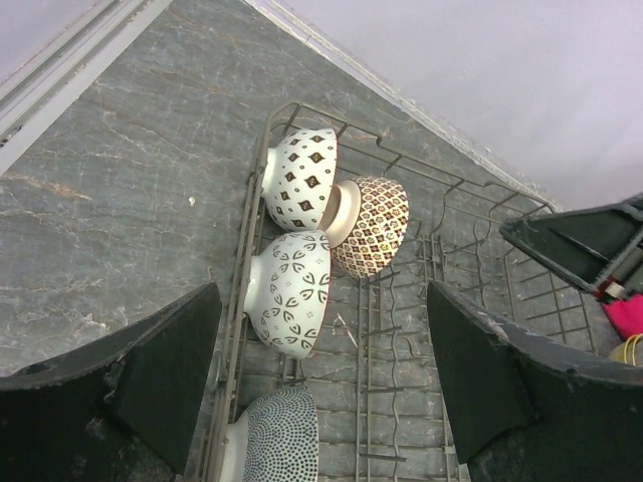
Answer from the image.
> Roughly how long would you say the leaf-patterned bowl @ (286, 296) is in cm?
Approx. 9.5 cm
> How far is the pink cloth @ (624, 313) located from the leaf-patterned bowl @ (286, 296) in cm?
Approx. 67.9 cm
> Say which is more distant from the camera: the leaf-patterned bowl @ (286, 296) or the pink cloth @ (624, 313).
The pink cloth
